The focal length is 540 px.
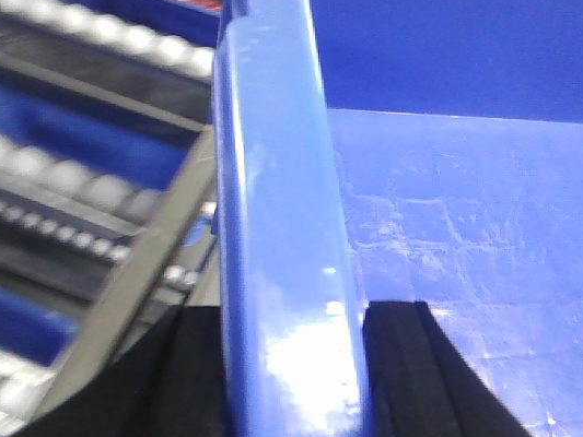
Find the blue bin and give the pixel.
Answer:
(476, 225)

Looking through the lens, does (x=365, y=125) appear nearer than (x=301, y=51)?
No

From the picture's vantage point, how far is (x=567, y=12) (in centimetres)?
26.3

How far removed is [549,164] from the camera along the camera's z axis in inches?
13.29

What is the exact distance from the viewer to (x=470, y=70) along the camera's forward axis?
29.6cm

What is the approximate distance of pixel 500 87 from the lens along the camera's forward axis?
1.023 ft

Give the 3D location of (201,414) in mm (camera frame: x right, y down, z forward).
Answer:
(-13, 28, 80)

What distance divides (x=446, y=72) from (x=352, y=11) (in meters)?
0.07

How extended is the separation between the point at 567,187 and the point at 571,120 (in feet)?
0.17

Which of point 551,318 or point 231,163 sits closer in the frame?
point 231,163

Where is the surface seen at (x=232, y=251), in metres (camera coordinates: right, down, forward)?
(-0.010, 0.006, 0.093)

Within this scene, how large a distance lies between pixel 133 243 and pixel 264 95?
1.090 feet

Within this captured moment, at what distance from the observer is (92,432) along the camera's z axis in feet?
0.23

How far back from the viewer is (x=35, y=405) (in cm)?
33.7

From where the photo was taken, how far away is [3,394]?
0.37 m

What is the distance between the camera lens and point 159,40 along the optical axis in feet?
1.78

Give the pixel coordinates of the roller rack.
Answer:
[60, 176]

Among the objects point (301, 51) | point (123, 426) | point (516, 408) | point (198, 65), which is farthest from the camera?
point (198, 65)

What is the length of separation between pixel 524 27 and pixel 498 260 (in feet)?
0.41
